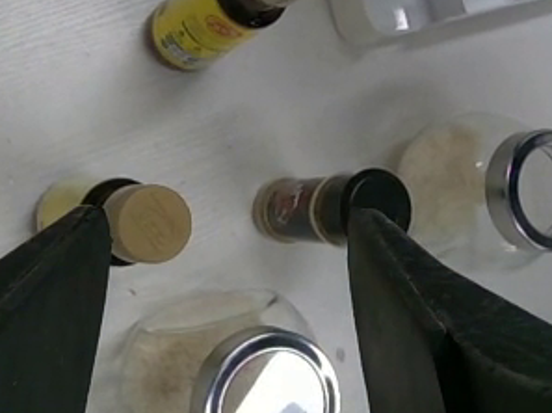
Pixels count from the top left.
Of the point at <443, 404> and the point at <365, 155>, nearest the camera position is the point at <443, 404>.
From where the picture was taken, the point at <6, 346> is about 3.5 in away.
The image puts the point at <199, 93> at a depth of 16.7 in.
